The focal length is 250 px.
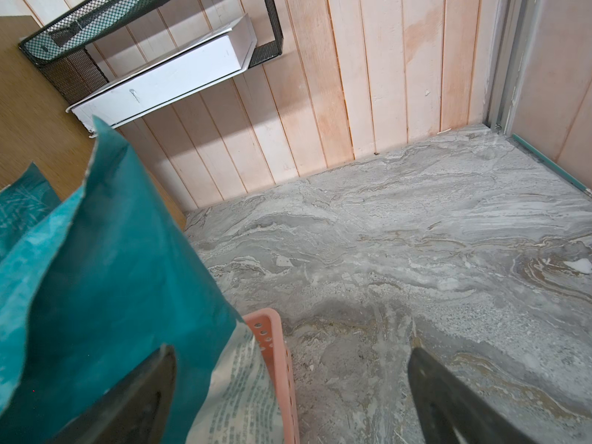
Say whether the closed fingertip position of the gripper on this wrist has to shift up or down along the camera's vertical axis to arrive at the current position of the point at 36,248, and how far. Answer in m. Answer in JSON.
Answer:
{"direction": "up", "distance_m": 0.042}

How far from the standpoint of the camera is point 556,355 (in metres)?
0.237

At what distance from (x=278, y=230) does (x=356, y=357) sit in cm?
25.8

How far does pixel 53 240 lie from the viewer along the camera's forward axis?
0.245 ft

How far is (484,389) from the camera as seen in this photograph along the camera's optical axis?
0.236m

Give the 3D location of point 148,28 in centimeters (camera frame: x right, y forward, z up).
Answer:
(-24.5, 40.5, 30.1)

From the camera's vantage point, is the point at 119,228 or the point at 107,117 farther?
the point at 107,117

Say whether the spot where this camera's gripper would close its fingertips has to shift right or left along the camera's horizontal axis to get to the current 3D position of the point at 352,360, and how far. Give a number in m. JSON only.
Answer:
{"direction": "right", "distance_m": 0.065}

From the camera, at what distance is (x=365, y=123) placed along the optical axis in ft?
1.696

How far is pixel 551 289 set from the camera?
10.76 inches

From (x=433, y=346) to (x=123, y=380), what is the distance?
11.51 inches

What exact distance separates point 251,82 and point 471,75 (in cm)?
41.5

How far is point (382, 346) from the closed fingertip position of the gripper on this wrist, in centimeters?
23.1

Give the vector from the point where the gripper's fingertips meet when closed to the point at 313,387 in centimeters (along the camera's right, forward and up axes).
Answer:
(2.1, 18.4, -12.3)

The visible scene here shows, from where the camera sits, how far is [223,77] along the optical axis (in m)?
0.323

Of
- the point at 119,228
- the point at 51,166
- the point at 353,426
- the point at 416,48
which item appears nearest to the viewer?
the point at 119,228

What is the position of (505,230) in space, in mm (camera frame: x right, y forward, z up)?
(279, 336, -10)

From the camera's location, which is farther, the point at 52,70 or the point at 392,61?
the point at 392,61

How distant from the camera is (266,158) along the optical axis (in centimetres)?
55.6

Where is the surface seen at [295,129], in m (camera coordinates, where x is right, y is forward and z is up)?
(-0.002, 0.521, 0.182)

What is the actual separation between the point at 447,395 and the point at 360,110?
0.504m

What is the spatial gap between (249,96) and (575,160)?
534 mm

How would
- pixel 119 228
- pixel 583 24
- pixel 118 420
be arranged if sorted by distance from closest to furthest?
pixel 118 420 → pixel 119 228 → pixel 583 24

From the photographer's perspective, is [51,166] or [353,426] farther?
[51,166]

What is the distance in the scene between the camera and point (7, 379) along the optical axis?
7.2 centimetres

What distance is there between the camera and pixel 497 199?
1.216 ft

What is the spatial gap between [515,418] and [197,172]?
606 millimetres
